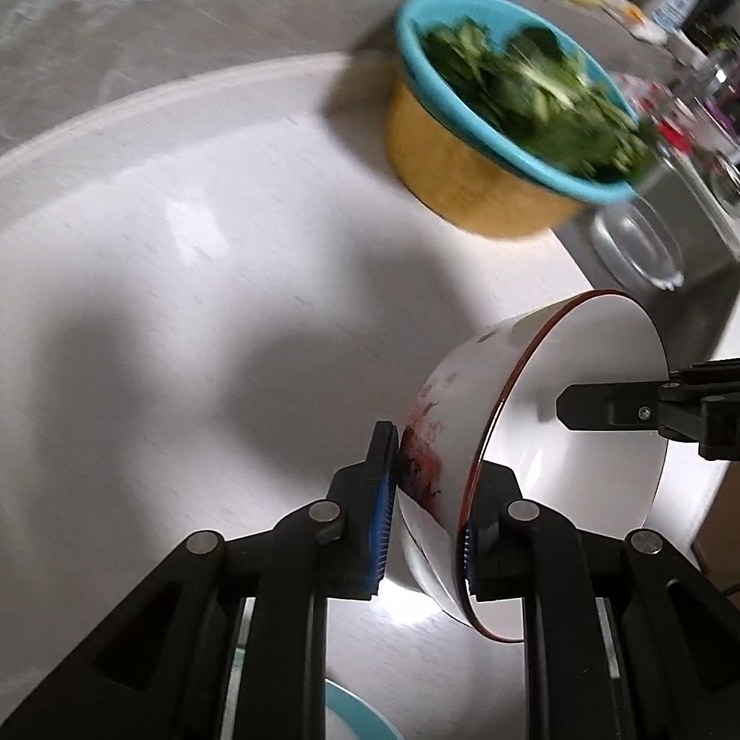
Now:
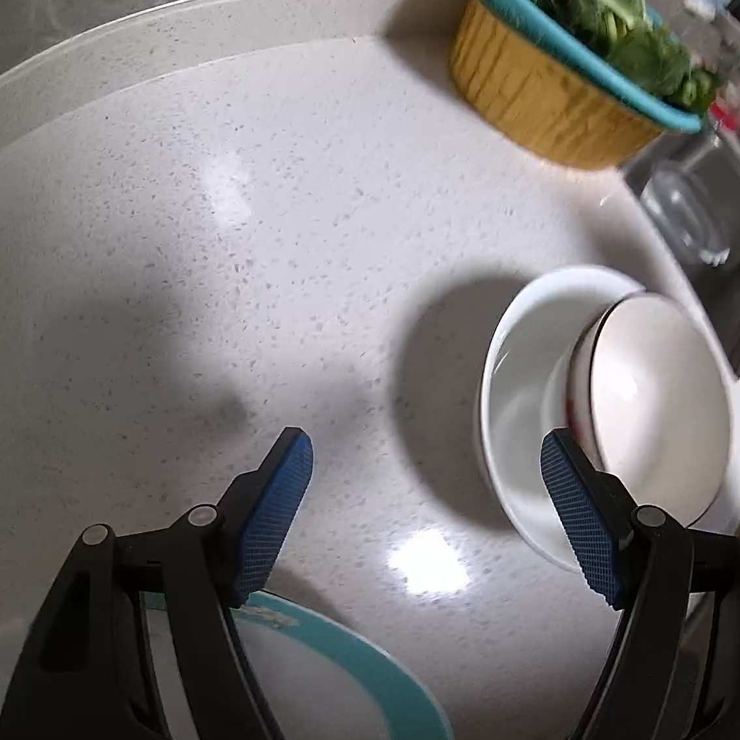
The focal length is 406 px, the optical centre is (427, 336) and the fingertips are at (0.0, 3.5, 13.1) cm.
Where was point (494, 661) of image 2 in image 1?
[448, 690]
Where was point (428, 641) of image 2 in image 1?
[386, 675]
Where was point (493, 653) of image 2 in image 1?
[446, 684]
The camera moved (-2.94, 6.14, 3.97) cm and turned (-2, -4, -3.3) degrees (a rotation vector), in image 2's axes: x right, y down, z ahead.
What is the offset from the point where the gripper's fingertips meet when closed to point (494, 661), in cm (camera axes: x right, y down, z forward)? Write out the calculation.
Same point in image 1: (448, 690)
Lens distortion: too large to triangulate
Depth ≈ 20.7 cm
Right of the camera ≈ 4.6 cm
Down from the camera ≈ 22.2 cm
From the fingertips = (right, down, depth) - fingertips = (4.6, 22.2, 20.7) - (0.0, 3.5, 13.1) = (4.6, 18.7, 7.6) cm
Would the fingertips close on that exact spot? no
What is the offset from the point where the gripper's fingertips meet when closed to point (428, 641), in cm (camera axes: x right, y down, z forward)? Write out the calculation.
Same point in image 1: (386, 675)
Lens distortion: too large to triangulate
Depth ≈ 20.0 cm
Right of the camera ≈ 0.1 cm
Down from the camera ≈ 19.1 cm
From the fingertips = (right, down, depth) - fingertips = (0.1, 19.1, 20.0) - (0.0, 3.5, 13.1) = (0.1, 15.6, 6.9) cm
Would the fingertips close on that exact spot? no
